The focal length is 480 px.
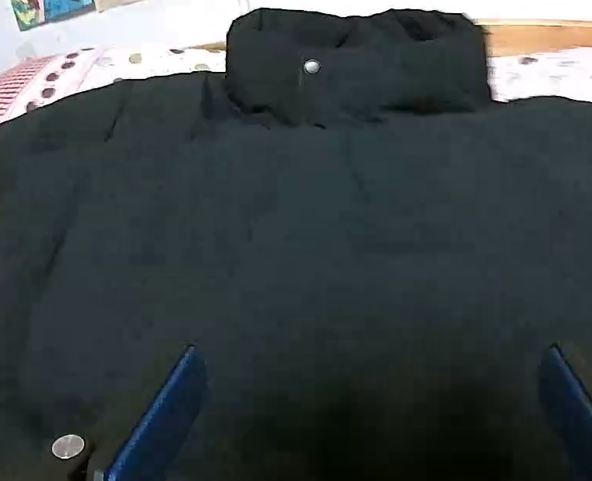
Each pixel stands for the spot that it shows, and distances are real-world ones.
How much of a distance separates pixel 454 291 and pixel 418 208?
6.8cm

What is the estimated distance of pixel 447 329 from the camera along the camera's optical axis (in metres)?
0.23

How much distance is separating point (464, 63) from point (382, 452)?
296mm

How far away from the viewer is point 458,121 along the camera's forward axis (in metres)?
0.33

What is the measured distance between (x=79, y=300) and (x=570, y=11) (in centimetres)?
70.9

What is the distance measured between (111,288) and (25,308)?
6.9cm

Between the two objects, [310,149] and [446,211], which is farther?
[310,149]

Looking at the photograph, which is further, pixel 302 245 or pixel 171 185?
pixel 171 185

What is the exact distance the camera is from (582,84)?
15.03 inches

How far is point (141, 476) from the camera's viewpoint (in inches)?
3.10

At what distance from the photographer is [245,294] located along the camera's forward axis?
0.27 meters

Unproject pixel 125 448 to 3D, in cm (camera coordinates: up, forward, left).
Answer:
(-3.7, 7.6, 3.1)

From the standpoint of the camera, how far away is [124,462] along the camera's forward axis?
0.243ft

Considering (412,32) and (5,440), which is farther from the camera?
(412,32)

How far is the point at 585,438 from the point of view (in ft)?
0.25

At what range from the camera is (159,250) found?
310 mm

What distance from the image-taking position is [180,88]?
0.44 meters

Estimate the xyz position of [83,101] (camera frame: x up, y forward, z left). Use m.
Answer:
(0.137, 0.446, 0.222)

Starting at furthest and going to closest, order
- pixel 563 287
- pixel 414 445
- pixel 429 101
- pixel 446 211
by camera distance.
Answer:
pixel 429 101 > pixel 446 211 > pixel 563 287 > pixel 414 445

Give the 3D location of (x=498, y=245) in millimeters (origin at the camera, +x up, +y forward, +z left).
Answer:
(-3, 253, -113)

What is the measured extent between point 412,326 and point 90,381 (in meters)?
0.18

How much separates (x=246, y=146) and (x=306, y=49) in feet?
0.33

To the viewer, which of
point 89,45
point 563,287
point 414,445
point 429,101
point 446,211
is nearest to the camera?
point 414,445
